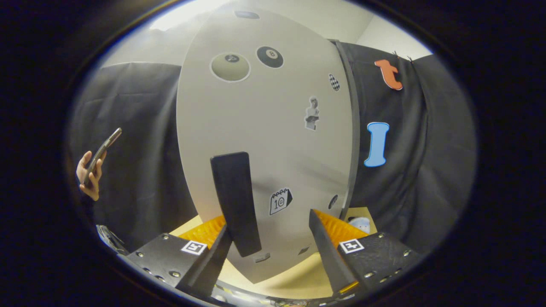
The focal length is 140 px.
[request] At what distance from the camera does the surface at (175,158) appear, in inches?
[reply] 28.6 in
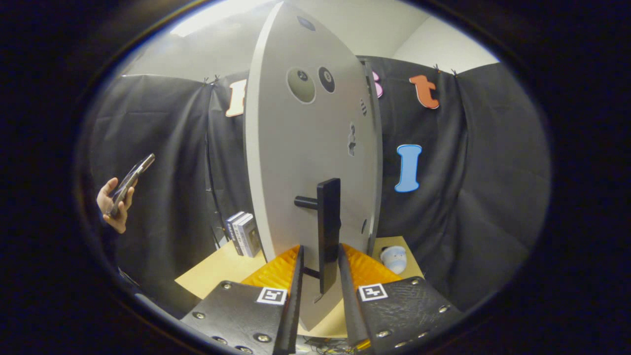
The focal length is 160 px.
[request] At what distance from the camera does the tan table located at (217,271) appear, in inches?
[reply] 22.1 in
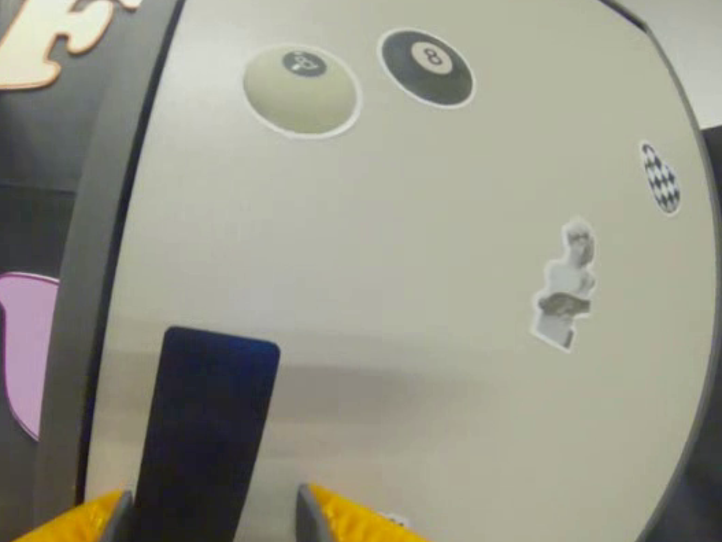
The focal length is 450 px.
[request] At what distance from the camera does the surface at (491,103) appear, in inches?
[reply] 6.8 in
